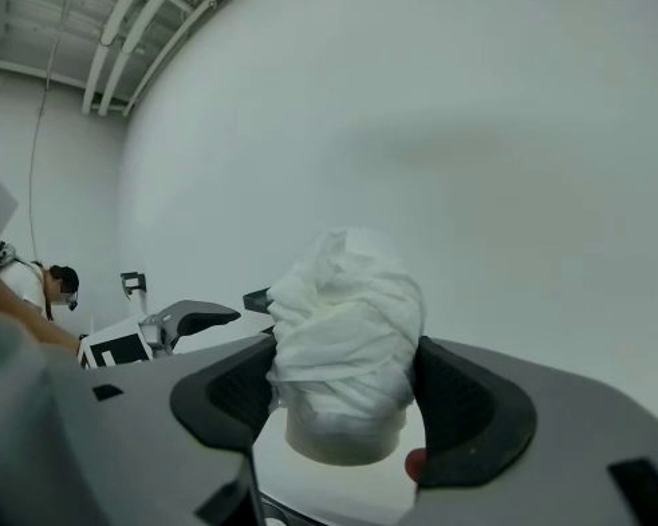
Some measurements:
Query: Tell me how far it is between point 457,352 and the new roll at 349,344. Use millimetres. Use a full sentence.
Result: Measured in 3D, the distance from point 457,352 to the new roll at 349,344 is 49 millimetres.
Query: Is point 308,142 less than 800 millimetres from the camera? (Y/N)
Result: Y
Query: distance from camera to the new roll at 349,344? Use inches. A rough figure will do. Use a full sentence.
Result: From the lens, the new roll at 349,344 is about 4 inches away.
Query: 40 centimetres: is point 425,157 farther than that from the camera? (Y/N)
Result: N
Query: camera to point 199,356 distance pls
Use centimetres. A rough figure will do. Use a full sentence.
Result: The distance from the camera to point 199,356 is 8 centimetres.
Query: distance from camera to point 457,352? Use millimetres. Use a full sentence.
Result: In this image, the depth of point 457,352 is roughly 79 millimetres.
